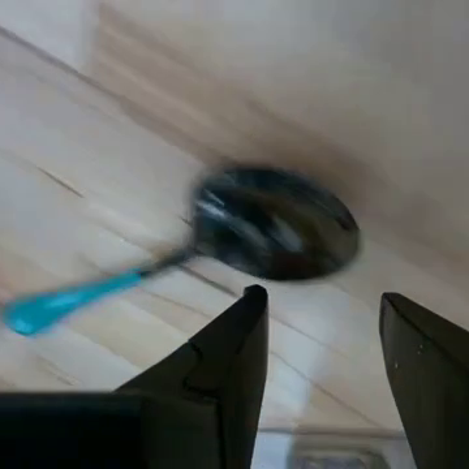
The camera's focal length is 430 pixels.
1. Sideways bump of the blue handle at 65,304 with the gripper: leading edge is right or left, camera view?
left
2. To retreat from the blue handle at 65,304, should a gripper at the image's centre head left or right in the picture?
right
